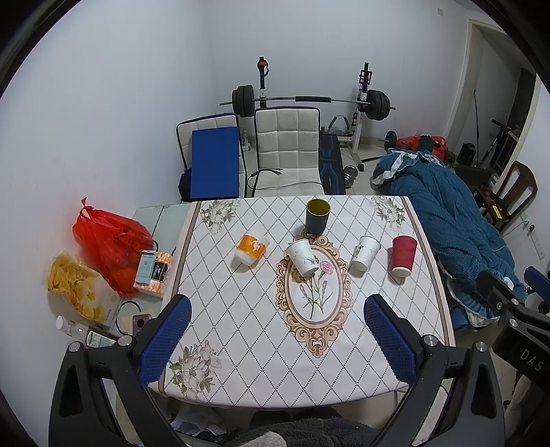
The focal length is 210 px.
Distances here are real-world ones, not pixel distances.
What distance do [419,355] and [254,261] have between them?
1.930 feet

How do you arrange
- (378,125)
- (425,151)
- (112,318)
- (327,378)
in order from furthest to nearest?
(378,125), (425,151), (112,318), (327,378)

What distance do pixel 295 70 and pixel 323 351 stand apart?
7.608 ft

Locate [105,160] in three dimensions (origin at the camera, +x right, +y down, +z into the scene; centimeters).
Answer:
(-65.4, -27.5, 56.6)

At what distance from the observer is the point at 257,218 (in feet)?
2.422

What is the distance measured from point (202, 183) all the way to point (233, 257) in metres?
0.715

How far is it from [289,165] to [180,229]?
2.982 feet

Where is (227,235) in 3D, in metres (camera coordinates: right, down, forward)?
(-0.168, 0.011, 0.699)

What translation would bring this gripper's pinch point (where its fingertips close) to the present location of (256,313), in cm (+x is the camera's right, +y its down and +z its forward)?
(-5.5, 18.4, 40.8)

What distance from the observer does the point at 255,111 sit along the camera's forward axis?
3.674 feet

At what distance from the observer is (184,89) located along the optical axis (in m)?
1.124

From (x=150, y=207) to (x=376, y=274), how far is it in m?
0.930

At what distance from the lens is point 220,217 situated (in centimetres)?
75.0

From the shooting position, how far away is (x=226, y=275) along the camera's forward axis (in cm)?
61.0

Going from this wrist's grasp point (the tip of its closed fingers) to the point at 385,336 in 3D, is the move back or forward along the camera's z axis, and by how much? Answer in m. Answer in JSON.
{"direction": "back", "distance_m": 0.042}

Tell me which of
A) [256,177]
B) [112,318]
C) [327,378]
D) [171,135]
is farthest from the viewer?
[256,177]

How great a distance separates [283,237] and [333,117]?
81.84 inches

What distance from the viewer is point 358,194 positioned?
1.822 meters

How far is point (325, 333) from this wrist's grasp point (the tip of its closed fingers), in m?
0.449

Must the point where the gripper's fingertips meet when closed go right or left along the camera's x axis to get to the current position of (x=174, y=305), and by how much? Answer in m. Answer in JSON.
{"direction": "left", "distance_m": 0.054}

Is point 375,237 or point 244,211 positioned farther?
point 244,211

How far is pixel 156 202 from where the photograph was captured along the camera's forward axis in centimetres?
98.7

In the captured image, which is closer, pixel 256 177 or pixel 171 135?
pixel 171 135

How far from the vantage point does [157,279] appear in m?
0.548

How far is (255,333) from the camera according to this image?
1.654 feet

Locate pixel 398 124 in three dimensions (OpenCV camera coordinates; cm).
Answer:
(158.5, -139.8, 213.5)

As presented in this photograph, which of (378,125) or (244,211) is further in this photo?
(378,125)
